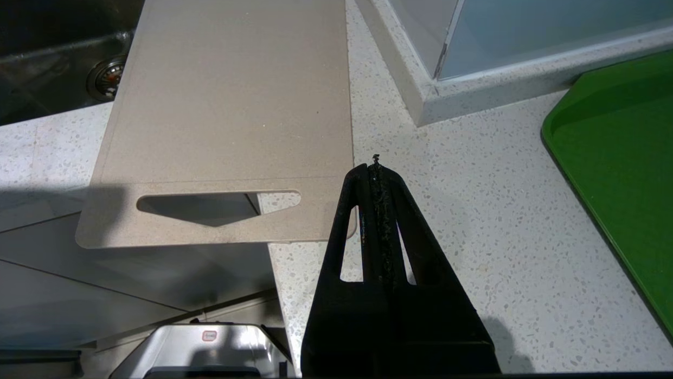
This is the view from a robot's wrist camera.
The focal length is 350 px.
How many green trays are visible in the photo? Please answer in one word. One
How far from the cutting board at column 229, row 112 is the spot at pixel column 502, row 252? Answer in a sentence. My estimate is 31.0 centimeters.
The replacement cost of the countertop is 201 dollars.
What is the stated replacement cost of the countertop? The stated replacement cost of the countertop is 201 dollars.
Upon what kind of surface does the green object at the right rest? A pale, speckled countertop
Of the cutting board at column 229, row 112 and the spot at pixel column 526, row 332, which one is farther from the camera? Tell me briefly. Probably the cutting board at column 229, row 112.
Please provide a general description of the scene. The photo looks down on a pale, speckled countertop, with a beige board extending over its edge beside a dark sink. A green tray lies at the right, and a black gripper reaches in from the bottom. A silver and black object is partly visible below the counter.
